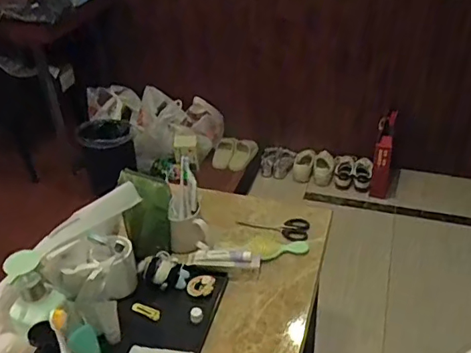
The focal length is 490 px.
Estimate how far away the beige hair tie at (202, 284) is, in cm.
89.2
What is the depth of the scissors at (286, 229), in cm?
103.6
